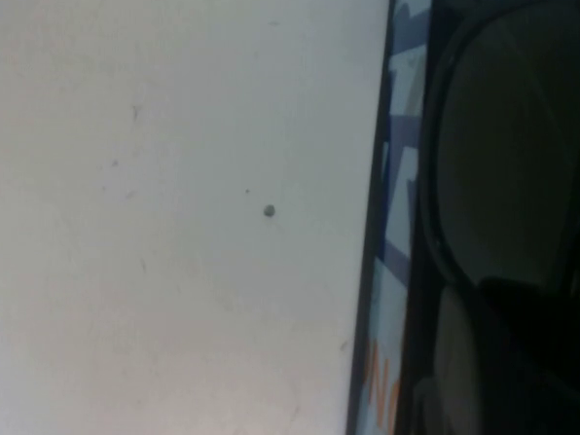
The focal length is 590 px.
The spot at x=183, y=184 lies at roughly 18.0 centimetres from the camera.
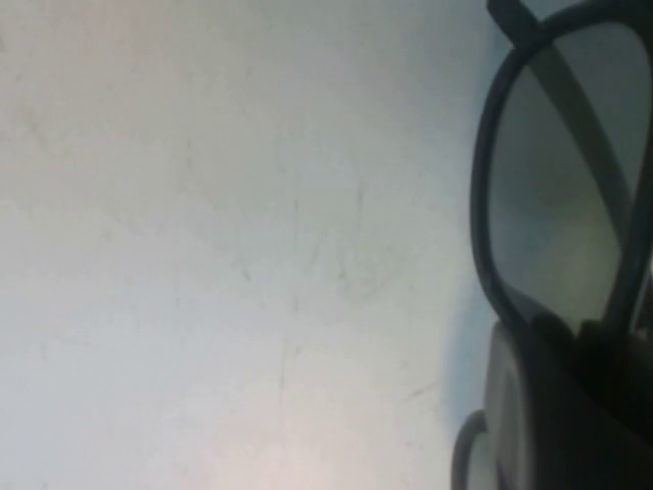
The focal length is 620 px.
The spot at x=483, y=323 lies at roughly 16.9 centimetres from the camera.
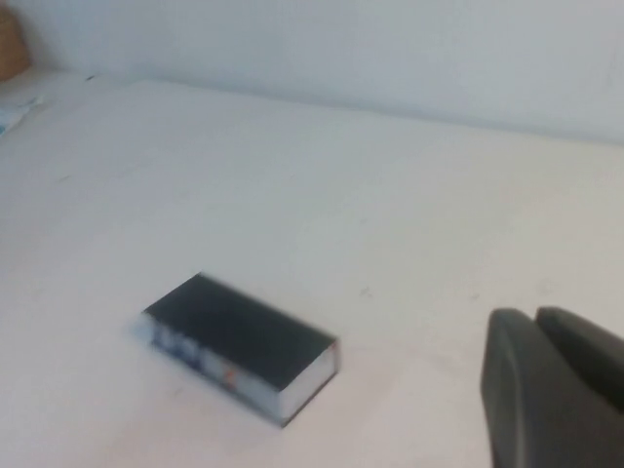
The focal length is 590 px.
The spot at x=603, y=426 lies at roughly 6.8 centimetres from the camera.
